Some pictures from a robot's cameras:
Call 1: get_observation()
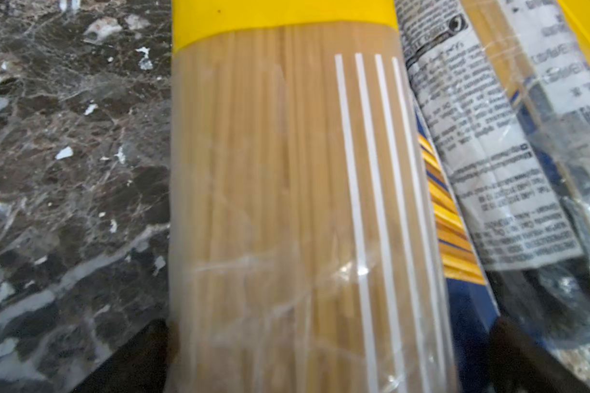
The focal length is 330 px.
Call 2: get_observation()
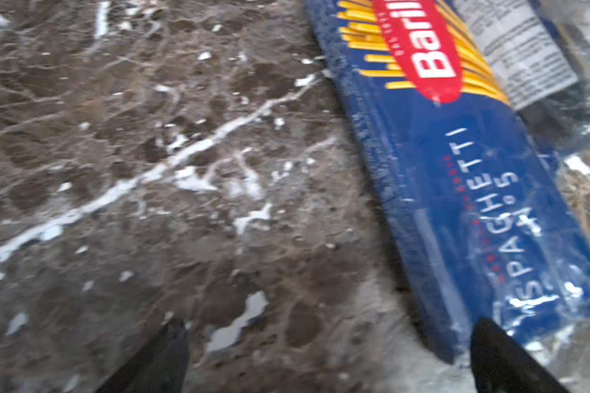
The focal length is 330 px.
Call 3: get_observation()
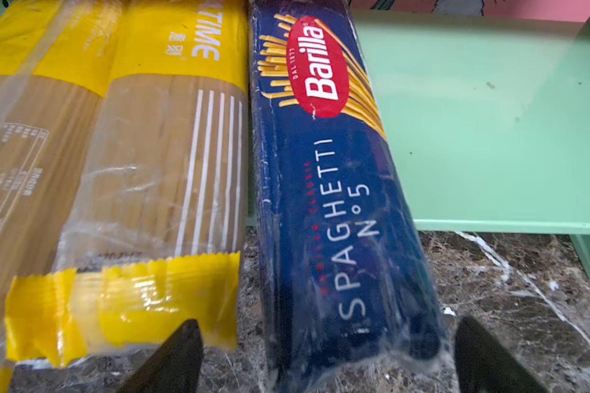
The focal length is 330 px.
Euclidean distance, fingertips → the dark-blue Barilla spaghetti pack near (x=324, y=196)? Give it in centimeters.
4.9
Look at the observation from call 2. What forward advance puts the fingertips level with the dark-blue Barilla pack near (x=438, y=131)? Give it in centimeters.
7.2
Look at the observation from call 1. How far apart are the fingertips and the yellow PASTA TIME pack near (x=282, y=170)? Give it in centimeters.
4.8
